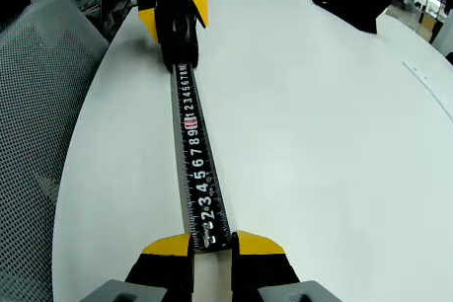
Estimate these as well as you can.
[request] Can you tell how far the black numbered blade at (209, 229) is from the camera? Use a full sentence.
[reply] From where the picture was taken, the black numbered blade at (209, 229) is about 119 millimetres away.
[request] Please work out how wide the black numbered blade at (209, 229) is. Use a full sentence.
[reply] The width across the black numbered blade at (209, 229) works out to 25 millimetres.
